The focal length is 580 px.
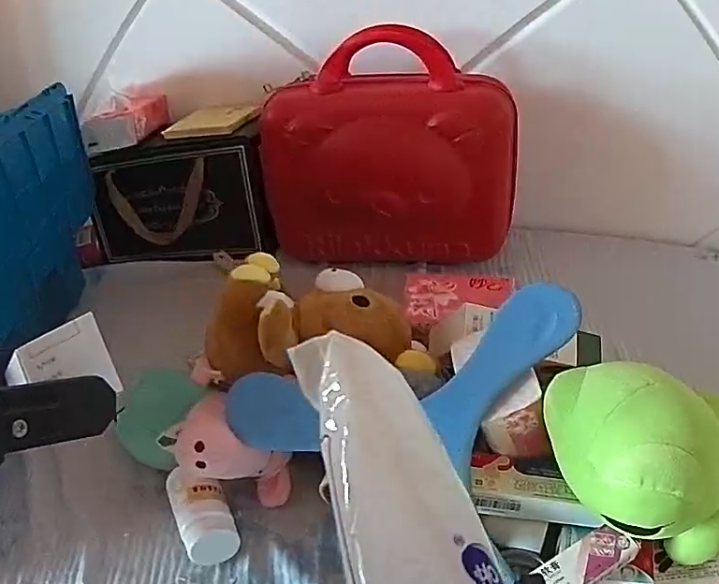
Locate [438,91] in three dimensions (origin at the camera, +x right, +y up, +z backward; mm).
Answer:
(80, 229, -616)

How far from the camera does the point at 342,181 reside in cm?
65.9

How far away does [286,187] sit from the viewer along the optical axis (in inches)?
27.01

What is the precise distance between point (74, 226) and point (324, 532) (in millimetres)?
517

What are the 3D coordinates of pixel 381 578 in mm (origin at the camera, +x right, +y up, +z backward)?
(3, -45, -82)

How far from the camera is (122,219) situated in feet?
2.580

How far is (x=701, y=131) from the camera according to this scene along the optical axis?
2.268 feet

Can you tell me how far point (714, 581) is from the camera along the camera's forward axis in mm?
325

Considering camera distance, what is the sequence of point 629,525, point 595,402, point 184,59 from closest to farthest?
point 629,525
point 595,402
point 184,59

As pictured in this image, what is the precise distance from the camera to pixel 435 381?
42.3 centimetres

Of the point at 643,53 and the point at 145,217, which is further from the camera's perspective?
the point at 145,217

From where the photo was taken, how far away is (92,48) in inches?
30.38

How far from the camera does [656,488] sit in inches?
10.50

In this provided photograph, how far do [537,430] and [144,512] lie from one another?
347mm

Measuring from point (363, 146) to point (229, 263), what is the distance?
0.253 m

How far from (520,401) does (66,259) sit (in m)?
0.582

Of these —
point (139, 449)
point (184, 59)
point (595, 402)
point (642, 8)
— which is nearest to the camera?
point (595, 402)

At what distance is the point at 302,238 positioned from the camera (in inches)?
28.55

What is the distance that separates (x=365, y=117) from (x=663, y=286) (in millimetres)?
431

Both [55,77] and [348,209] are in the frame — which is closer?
[348,209]

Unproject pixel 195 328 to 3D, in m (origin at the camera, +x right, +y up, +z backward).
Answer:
(-0.199, -0.037, -0.680)

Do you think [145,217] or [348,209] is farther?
[145,217]

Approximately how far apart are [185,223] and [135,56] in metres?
0.287
